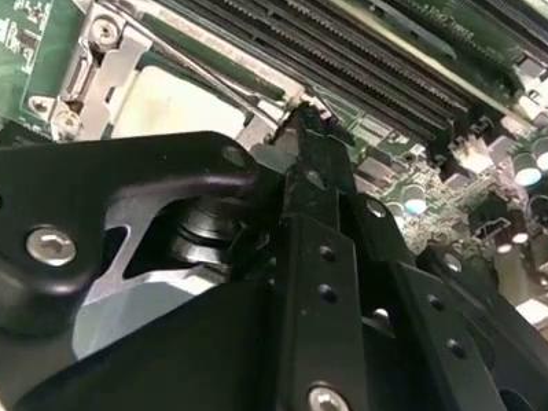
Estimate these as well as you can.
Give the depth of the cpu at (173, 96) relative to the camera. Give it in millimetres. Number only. 182
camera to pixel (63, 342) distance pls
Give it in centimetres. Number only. 7.2
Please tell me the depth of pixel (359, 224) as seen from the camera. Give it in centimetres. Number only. 11.5
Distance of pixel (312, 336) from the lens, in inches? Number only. 2.9
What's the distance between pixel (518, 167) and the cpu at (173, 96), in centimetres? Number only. 12.1
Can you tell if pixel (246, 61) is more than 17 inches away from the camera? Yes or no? no
